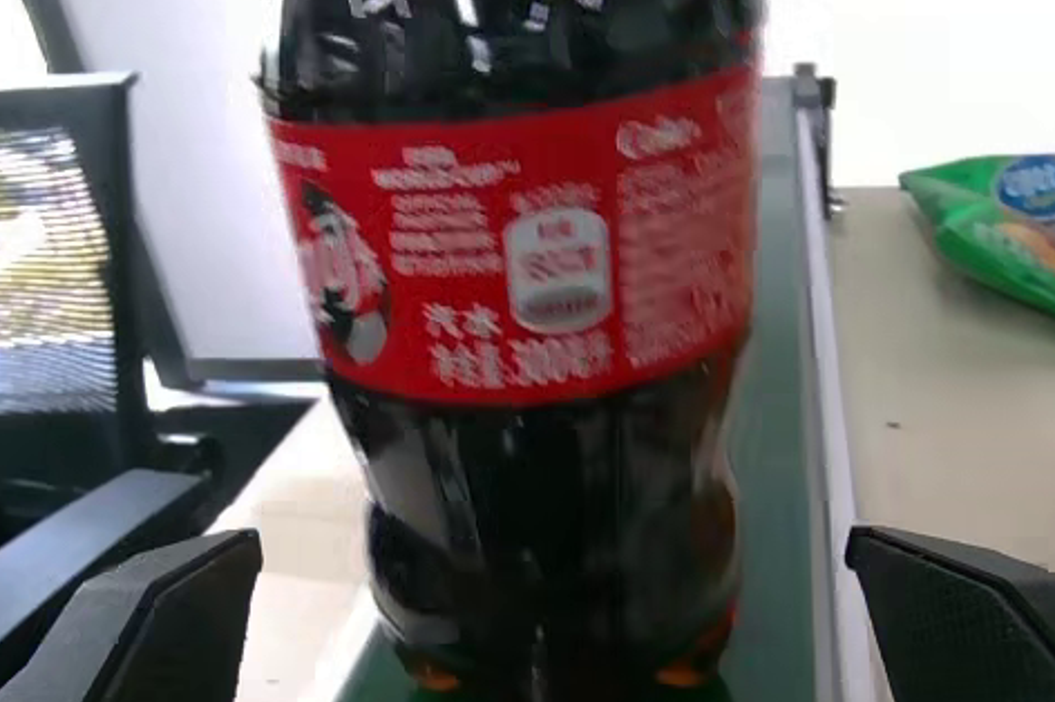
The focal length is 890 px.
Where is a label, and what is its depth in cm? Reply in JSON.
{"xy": [553, 253], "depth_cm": 9.6}
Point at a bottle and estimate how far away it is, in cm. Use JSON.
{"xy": [512, 112], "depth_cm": 8.8}
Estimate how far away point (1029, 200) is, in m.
0.454
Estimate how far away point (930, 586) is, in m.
0.085
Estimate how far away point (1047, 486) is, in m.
0.298
